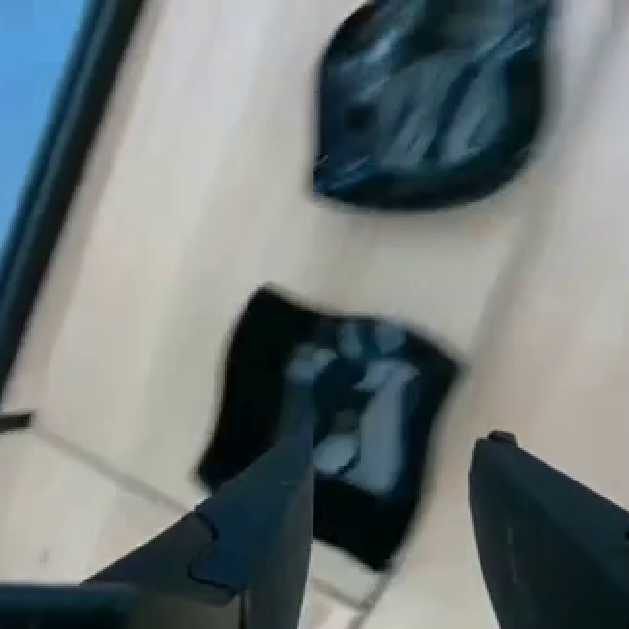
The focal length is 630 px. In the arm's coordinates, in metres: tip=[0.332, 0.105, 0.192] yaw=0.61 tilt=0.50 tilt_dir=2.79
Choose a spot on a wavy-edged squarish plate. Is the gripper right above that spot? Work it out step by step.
Wavy-edged squarish plate: pixel (342, 412)
Spot straight below the gripper: (467, 416)
Offset right in the image ~ -0.050 m
Offset up in the image ~ 0.003 m
Image right, in the arm's axes = (cos(yaw), sin(yaw)) = (cos(0.61), sin(0.61)) = (0.820, 0.573)
Image up, in the arm's axes = (-sin(yaw), cos(yaw)) = (-0.573, 0.820)
Move = offset right * image right + offset up * image up = -0.050 * (0.820, 0.573) + 0.003 * (-0.573, 0.820) = (-0.043, -0.026) m
Target = tip + move = (0.332, 0.105) + (-0.043, -0.026) = (0.289, 0.079) m
Distance to move = sqrt((-0.043)**2 + (-0.026)**2) = 0.050 m
Lined up (within 0.02 m)? 0.050 >= 0.02, so no
